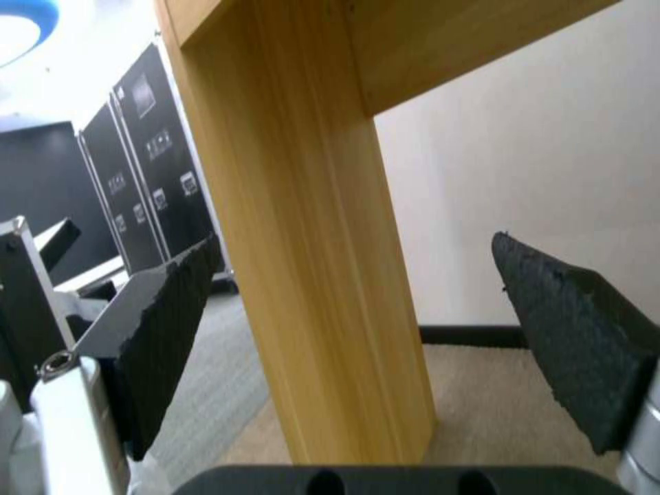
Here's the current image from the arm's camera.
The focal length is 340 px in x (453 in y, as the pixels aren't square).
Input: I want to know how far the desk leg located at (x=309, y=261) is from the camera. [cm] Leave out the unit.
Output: 51.9
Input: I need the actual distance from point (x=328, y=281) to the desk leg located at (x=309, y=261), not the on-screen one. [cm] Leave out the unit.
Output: 5.3
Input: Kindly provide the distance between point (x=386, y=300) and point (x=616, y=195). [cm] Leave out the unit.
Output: 45.7
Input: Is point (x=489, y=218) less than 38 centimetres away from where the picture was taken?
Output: nope
